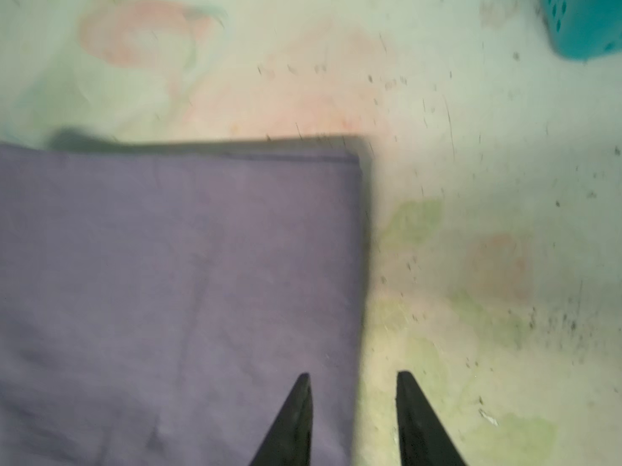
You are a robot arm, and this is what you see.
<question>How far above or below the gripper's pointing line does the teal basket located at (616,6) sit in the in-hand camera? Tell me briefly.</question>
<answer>Estimate: 11.6 centimetres up.</answer>
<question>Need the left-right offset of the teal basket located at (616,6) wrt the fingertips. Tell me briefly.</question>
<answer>From here, 14.3 centimetres to the right.</answer>
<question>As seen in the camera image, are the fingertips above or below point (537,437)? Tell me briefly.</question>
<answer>The fingertips appear above point (537,437) in the camera image.</answer>
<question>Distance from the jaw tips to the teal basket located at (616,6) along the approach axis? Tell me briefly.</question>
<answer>Around 12.4 centimetres to go.</answer>
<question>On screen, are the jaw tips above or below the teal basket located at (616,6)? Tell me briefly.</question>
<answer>The jaw tips appear below the teal basket located at (616,6) in the photo.</answer>
